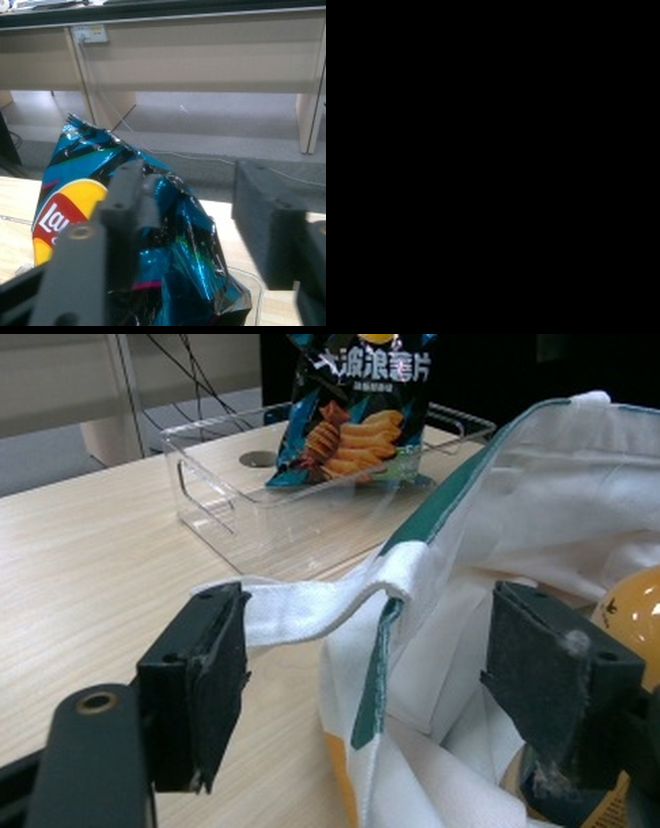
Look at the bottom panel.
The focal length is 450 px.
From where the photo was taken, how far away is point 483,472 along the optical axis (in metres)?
0.176

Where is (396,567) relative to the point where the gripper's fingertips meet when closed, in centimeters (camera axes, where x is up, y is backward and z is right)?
(1.0, -2.0, 0.9)

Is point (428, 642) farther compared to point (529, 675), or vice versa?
point (428, 642)

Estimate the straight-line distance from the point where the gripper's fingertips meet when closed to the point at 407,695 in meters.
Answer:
0.146

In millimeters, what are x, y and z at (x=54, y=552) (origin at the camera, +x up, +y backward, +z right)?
(22, -353, -219)

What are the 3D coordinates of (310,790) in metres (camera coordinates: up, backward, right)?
(-0.100, -0.212, -0.009)

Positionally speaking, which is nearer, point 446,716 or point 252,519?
point 446,716

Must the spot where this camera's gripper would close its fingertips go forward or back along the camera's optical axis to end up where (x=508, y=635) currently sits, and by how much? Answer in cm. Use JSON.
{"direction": "back", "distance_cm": 2.0}

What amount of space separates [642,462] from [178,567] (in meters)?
0.319

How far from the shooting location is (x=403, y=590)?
12.8 centimetres

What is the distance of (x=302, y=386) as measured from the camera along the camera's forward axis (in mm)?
374

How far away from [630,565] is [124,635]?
32.4 centimetres

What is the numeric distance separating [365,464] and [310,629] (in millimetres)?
280

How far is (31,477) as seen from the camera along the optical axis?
1.859m

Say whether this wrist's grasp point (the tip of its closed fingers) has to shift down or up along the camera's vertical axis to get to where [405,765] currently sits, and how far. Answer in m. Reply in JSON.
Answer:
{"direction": "down", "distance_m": 0.056}

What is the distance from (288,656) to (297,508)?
9.6 cm

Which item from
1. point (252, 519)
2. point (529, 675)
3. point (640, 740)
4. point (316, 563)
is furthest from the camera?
point (316, 563)

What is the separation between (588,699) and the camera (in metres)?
0.069

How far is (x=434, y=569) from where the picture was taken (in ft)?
0.499

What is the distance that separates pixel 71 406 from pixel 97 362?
0.553 feet

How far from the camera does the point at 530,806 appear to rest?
18.0cm

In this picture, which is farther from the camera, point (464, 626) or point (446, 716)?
point (464, 626)

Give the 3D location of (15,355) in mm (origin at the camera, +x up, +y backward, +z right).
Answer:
(645, -1262, -897)

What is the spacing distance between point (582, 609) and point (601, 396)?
14.2cm

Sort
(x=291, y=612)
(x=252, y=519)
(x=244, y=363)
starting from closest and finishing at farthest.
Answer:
(x=291, y=612) → (x=252, y=519) → (x=244, y=363)

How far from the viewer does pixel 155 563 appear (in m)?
0.348

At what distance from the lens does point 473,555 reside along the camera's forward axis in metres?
0.274
